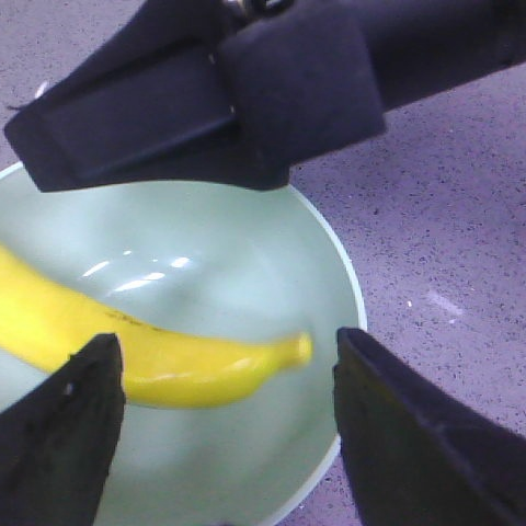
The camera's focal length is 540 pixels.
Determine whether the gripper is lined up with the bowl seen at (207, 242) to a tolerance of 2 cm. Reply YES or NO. NO
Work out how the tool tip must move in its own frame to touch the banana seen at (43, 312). left: 7.8 cm; down: 3.9 cm; forward: 11.1 cm
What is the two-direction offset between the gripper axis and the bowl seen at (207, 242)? left: 0.9 cm; down: 4.0 cm
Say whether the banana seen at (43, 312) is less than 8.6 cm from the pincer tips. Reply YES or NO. NO
